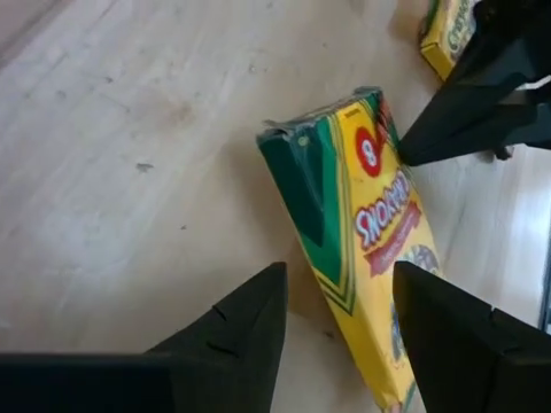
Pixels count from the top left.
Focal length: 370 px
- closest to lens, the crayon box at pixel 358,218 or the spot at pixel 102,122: spot at pixel 102,122
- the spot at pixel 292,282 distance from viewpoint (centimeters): 12.0
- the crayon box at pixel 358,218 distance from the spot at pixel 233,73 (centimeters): 5.8
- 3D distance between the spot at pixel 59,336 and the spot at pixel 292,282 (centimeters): 6.4
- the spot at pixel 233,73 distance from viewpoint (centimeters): 11.1
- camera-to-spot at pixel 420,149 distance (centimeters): 14.6
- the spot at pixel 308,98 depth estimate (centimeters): 12.8
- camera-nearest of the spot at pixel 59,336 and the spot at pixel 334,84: spot at pixel 59,336
